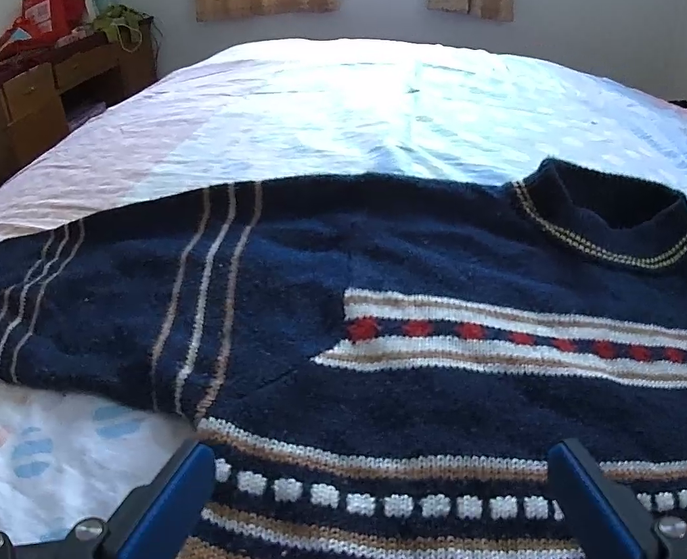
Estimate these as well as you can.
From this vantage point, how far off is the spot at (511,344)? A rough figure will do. Maybe 17 centimetres.
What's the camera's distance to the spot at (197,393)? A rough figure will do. Roughly 16 centimetres.
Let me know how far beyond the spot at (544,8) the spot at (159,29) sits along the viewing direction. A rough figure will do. by 31 centimetres
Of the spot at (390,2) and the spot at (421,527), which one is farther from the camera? It would be the spot at (390,2).
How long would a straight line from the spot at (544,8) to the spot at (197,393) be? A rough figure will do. The distance is about 219 centimetres.
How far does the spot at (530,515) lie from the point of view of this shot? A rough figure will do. It's 11 centimetres away.
